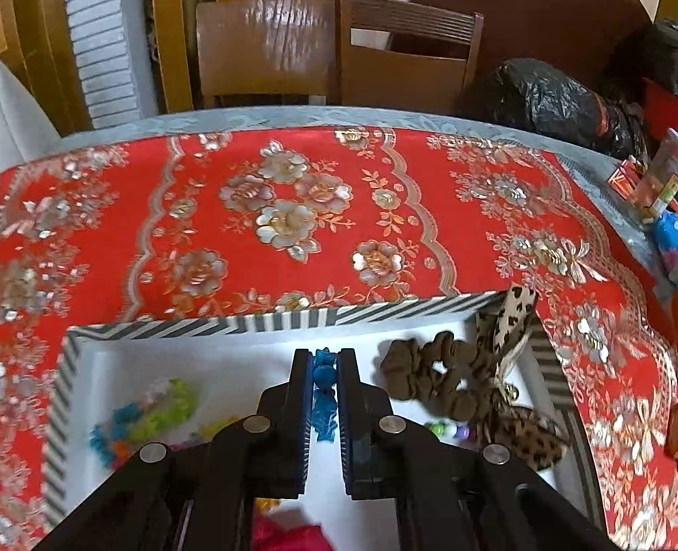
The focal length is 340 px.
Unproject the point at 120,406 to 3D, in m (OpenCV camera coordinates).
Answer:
(-0.142, 0.086, 0.174)

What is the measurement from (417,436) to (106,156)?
1.445 feet

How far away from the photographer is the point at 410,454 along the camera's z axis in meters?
0.070

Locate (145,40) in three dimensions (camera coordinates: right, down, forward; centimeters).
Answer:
(-58.9, -72.6, 71.8)

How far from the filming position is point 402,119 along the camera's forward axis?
1.464 ft

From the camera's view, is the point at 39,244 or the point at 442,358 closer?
the point at 442,358

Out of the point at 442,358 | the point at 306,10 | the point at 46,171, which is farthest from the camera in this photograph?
the point at 306,10

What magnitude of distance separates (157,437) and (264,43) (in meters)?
0.837

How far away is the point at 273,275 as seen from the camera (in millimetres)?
259

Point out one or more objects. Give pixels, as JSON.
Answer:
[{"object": "blue bead bracelet", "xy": [325, 400]}]

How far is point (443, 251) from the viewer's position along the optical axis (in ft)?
0.964

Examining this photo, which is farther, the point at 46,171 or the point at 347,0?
the point at 347,0

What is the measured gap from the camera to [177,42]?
0.663 metres

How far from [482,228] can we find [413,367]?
18.7 centimetres

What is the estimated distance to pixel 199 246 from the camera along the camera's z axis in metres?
0.268

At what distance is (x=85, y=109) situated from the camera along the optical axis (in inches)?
28.37

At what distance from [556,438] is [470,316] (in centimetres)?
11.6

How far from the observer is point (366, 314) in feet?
0.687
